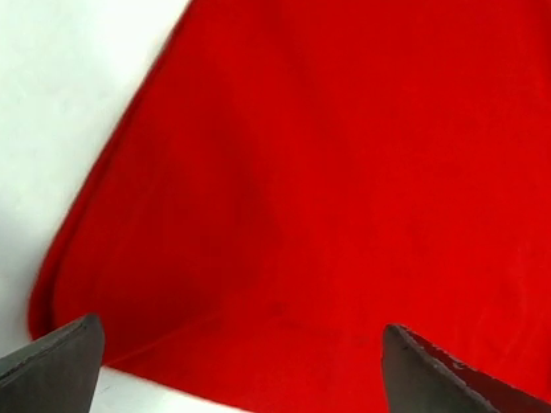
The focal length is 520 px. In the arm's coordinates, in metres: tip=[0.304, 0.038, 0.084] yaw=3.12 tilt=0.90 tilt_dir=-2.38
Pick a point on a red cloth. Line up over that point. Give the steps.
Red cloth: pixel (364, 140)
Spot straight below the gripper: (122, 273)
Error right in the image ≈ 0.141 m
Error up in the image ≈ 0.047 m
Image right, in the arm's axes = (cos(yaw), sin(yaw)) = (cos(3.12), sin(3.12)) = (-1.000, 0.022)
Image up, in the arm's axes = (-sin(yaw), cos(yaw)) = (-0.022, -1.000)
Move = error right × image right + error up × image up = 0.141 × (-1.000, 0.022) + 0.047 × (-0.022, -1.000) = (-0.142, -0.044) m
New position = tip + move = (0.304, 0.038) + (-0.142, -0.044) = (0.162, -0.006) m
Length of the move = √((-0.142)² + (-0.044)²) = 0.149 m
Lined up before moving (within 0.02 m)? 0.149 ≥ 0.02, so no
